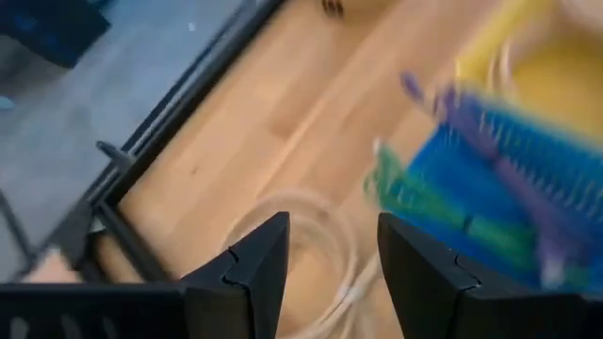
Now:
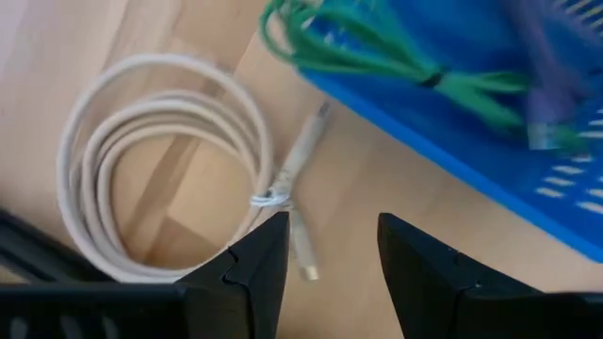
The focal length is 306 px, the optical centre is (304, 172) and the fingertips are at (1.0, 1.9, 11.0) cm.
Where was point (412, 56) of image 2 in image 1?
[449, 207]
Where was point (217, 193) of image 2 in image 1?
[312, 284]
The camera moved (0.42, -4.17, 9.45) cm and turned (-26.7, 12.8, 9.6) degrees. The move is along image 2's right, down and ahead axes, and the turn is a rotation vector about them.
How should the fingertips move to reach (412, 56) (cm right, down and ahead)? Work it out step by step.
Match in image 1: (449, 207)
Lens distortion: small
With the camera's turn undone = (449, 207) rotated by (26.7, -12.8, -9.6) degrees = (370, 43)
Disparity in x = 370 - 412 = -42 px
Pixels from centre = 370 - 304 = 66 px
Depth = (focal length * move right - pixels from centre * move ahead) / disparity = (306 * 0.42 - 66 * 9.45) / (-42) = (128.52 - 623.7) / (-42) = -495.18 / (-42) = 11.8 cm
Right of the camera = (x - centre x) * depth / focal length = (412 - 304) * 11.8 / 306 = 4.2 cm
Down from the camera = (y - centre y) * depth / focal length = (56 - 172) * 11.8 / 306 = -4.5 cm
From the fingertips = (right, down, depth) - fingertips = (4.2, -4.5, 11.8) - (1.0, 1.9, 11.0) = (3.2, -6.4, 0.8) cm
Between the fingers? no
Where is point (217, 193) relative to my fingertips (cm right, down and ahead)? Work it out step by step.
Match in image 1: (312, 284)
Lens distortion: small
With the camera's turn undone = (312, 284) rotated by (26.7, -12.8, -9.6) degrees = (250, 140)
Disparity in y = 140 - 193 = -53 px
Pixels from centre = 140 - 172 = -32 px
Depth = (focal length * move down - pixels from centre * move ahead) / disparity = (306 * (-4.17) - (-32) * 9.45) / (-53) = (-1276.02 - (-302.4)) / (-53) = -973.62 / (-53) = 18.4 cm
Right of the camera = (x - centre x) * depth / focal length = (217 - 304) * 18.4 / 306 = -5.2 cm
Down from the camera = (y - centre y) * depth / focal length = (193 - 172) * 18.4 / 306 = 1.3 cm
From the fingertips = (right, down, depth) - fingertips = (-5.2, 1.3, 18.4) - (1.0, 1.9, 11.0) = (-6.2, -0.6, 7.4) cm
Between the fingers? no
